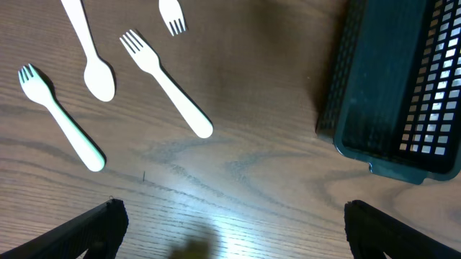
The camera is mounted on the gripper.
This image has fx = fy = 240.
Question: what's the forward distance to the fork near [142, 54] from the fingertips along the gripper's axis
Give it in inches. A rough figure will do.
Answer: 9 inches

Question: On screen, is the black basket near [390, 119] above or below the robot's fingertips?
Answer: above

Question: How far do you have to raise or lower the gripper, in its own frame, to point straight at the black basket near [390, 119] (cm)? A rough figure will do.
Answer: down 5 centimeters

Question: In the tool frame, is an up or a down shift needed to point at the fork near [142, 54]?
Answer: up

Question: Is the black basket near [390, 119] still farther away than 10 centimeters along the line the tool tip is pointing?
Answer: yes

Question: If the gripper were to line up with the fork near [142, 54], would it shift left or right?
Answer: left

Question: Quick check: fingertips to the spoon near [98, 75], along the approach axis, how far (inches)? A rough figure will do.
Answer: 9 inches

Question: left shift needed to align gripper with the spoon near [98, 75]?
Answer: yes

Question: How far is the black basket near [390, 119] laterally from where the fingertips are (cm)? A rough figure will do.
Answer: right 21 centimeters

